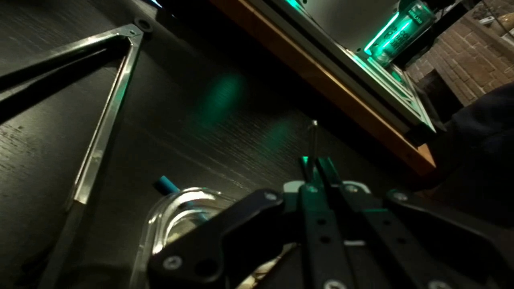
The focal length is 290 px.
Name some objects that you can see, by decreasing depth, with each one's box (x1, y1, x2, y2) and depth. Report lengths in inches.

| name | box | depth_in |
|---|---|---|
| clear glass | [370, 0, 435, 66] | 21.7 |
| wooden board | [210, 0, 435, 175] | 20.5 |
| black rubber ring | [134, 18, 153, 33] | 13.3 |
| folding metal bracket | [0, 24, 143, 207] | 11.7 |
| blue stick | [154, 175, 208, 226] | 9.1 |

